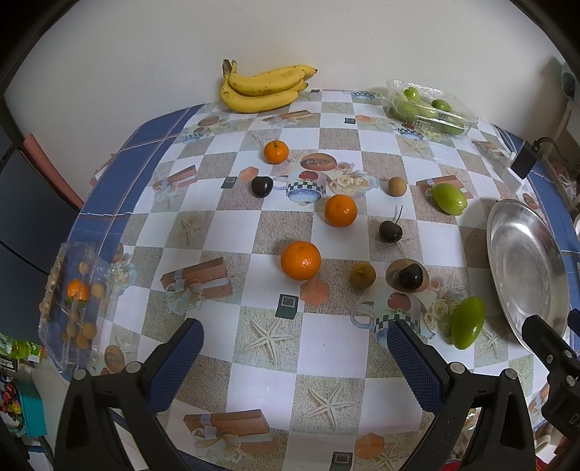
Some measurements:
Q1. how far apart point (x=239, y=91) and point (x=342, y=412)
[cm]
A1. 56.1 cm.

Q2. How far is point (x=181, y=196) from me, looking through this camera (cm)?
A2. 31.3 cm.

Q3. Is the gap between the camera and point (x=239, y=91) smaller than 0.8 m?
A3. Yes.

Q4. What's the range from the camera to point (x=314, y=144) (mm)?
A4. 327 mm.

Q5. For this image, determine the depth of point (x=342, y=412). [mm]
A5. 170 mm.

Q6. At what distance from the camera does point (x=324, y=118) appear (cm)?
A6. 35.9 cm.

